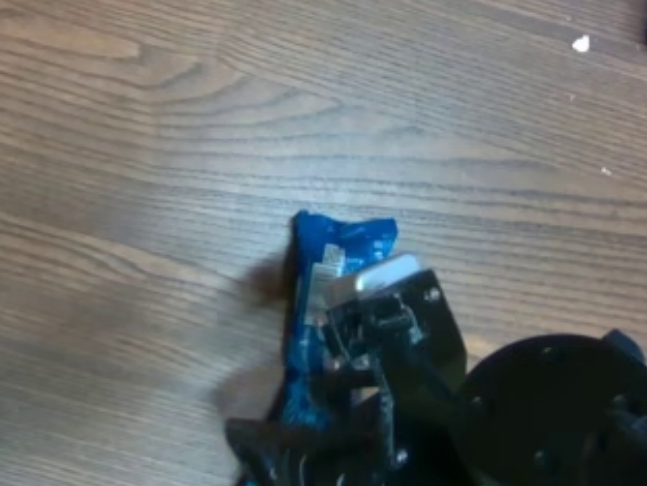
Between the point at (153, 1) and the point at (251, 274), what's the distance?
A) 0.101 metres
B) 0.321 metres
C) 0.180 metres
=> C
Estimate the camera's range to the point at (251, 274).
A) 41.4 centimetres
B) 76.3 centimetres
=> A
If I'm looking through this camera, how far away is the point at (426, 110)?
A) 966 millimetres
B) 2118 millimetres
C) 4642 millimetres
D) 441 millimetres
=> D
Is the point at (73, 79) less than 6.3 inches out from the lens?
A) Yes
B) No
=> B
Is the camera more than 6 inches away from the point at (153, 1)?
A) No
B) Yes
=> B
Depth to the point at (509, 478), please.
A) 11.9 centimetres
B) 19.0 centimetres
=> B
